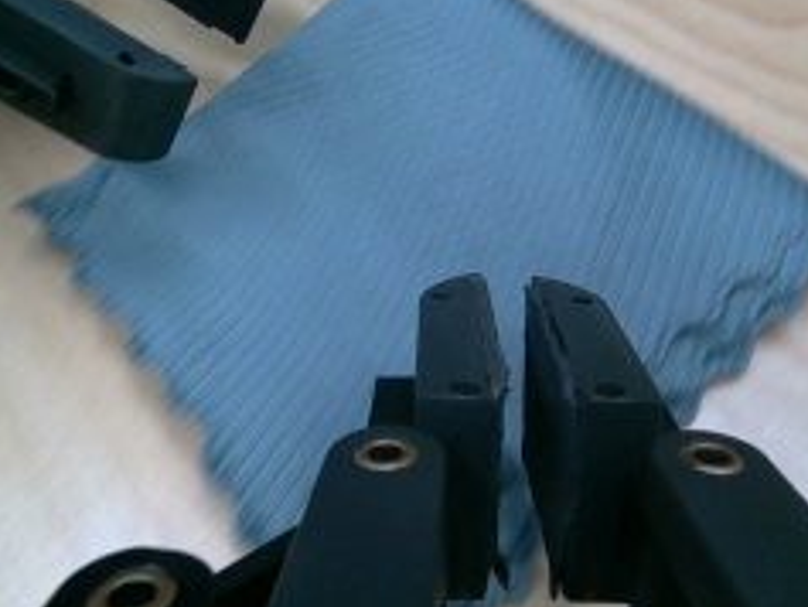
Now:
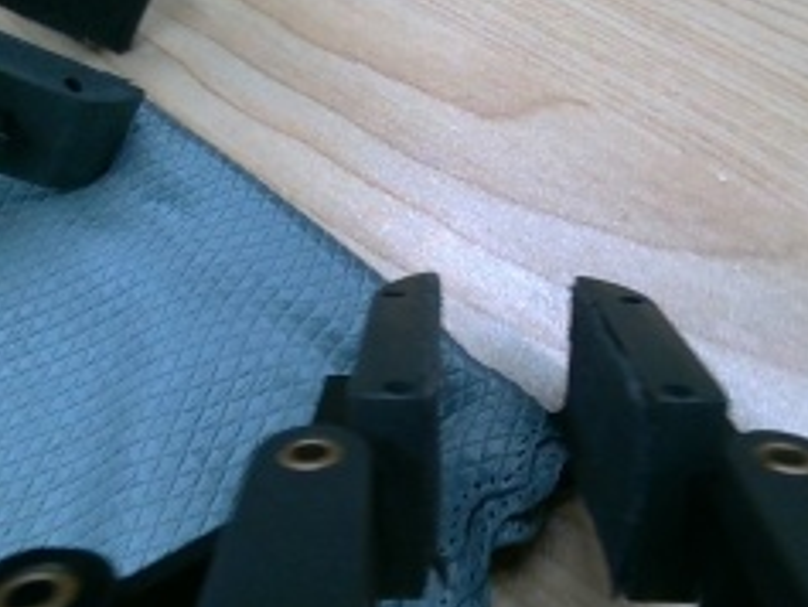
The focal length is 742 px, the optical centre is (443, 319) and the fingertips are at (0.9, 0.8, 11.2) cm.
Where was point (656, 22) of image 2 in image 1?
out of view
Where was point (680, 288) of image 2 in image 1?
out of view
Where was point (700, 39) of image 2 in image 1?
out of view
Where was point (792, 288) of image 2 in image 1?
out of view
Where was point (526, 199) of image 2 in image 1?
[802, 76]
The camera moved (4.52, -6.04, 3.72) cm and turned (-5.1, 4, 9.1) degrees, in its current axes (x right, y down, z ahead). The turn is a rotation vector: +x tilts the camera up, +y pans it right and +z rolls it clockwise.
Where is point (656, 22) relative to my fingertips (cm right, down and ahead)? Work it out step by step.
Same point in image 1: out of view, so can't triangulate
Estimated depth: about 14.5 cm
Right of the camera = (x - centre x) * depth / focal length = (656 - 443) * 14.5 / 742 = 4.2 cm
Down from the camera = (y - centre y) * depth / focal length = (22 - 319) * 14.5 / 742 = -5.8 cm
Offset = (right, down, depth) - fingertips = (4.2, -5.8, 14.5) - (0.9, 0.8, 11.2) = (3.3, -6.6, 3.3) cm
Would the fingertips close on that exact spot? no
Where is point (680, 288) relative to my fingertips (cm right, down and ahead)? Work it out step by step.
Same point in image 1: out of view, so can't triangulate
Estimated depth: about 11.9 cm
Right of the camera = (x - centre x) * depth / focal length = (680 - 443) * 11.9 / 742 = 3.8 cm
Down from the camera = (y - centre y) * depth / focal length = (288 - 319) * 11.9 / 742 = -0.5 cm
Offset = (right, down, depth) - fingertips = (3.8, -0.5, 11.9) - (0.9, 0.8, 11.2) = (2.9, -1.3, 0.7) cm
Would the fingertips close on that exact spot? maybe
